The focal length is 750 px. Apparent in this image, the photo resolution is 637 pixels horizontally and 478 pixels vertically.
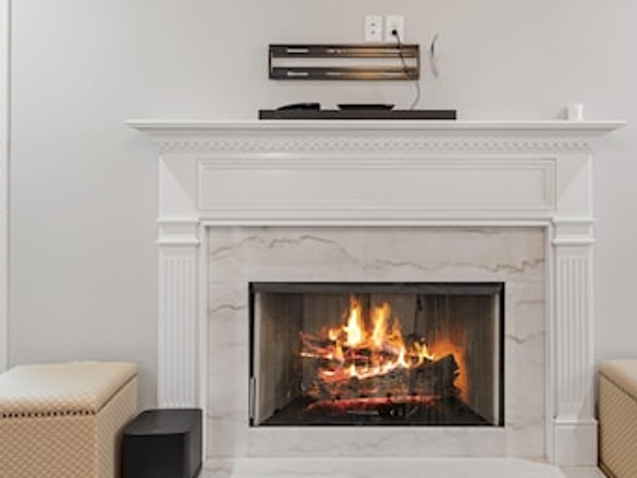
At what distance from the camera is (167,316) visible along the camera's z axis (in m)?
2.99

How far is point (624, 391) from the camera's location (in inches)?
103

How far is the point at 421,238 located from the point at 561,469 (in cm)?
102

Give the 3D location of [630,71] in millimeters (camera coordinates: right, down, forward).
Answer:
(1241, -664, 2848)

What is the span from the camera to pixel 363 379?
310cm

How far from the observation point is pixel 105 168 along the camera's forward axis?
3.02 meters

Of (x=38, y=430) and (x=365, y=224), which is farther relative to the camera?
(x=365, y=224)

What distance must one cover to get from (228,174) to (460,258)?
959 mm

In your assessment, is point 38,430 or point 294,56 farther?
point 294,56

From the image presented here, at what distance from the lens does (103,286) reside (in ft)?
9.99

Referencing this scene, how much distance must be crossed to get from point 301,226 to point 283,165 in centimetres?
25

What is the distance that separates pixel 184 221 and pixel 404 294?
910mm

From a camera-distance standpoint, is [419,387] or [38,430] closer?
[38,430]

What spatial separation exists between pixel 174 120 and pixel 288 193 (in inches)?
20.5

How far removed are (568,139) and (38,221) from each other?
2.10 m

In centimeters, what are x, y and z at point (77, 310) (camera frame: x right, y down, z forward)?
(-94, 28, 306)

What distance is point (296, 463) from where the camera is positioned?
2936 millimetres

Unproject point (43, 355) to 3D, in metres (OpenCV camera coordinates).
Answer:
(-1.07, 0.45, 3.07)

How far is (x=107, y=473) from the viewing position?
259 centimetres

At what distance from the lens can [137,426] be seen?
2.76 metres

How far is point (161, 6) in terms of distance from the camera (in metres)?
2.96
